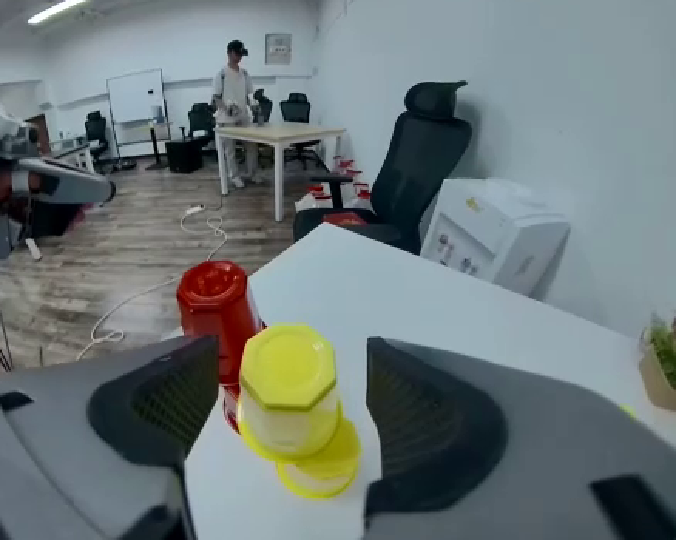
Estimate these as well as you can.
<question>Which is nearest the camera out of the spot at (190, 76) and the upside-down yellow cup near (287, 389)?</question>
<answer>upside-down yellow cup near (287, 389)</answer>
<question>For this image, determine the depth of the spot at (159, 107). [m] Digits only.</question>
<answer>2.68</answer>
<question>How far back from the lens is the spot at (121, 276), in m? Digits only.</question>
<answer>1.22</answer>
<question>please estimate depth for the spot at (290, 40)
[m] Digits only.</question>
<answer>2.85</answer>
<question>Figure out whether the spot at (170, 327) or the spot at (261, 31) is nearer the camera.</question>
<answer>spot at (170, 327)</answer>
